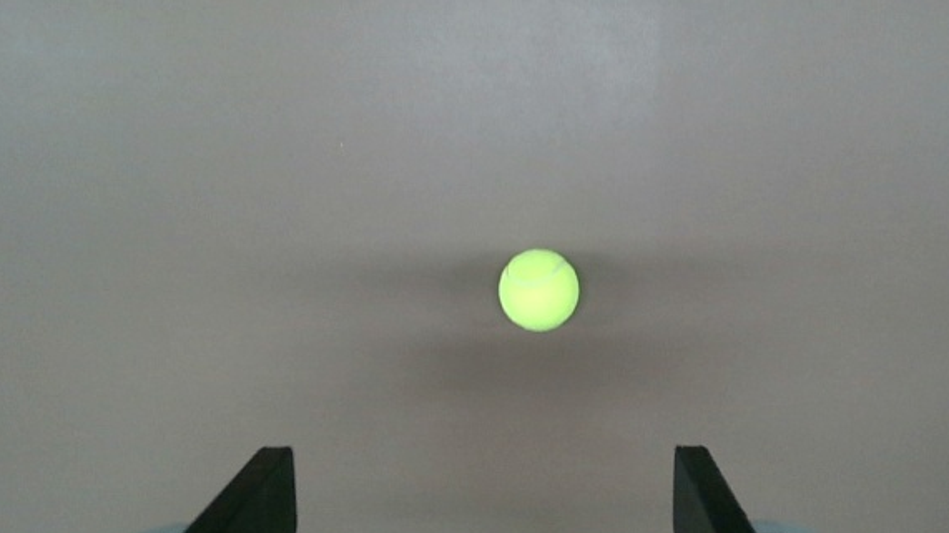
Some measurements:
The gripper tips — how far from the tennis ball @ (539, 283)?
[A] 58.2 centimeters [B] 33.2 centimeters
[B] 33.2 centimeters

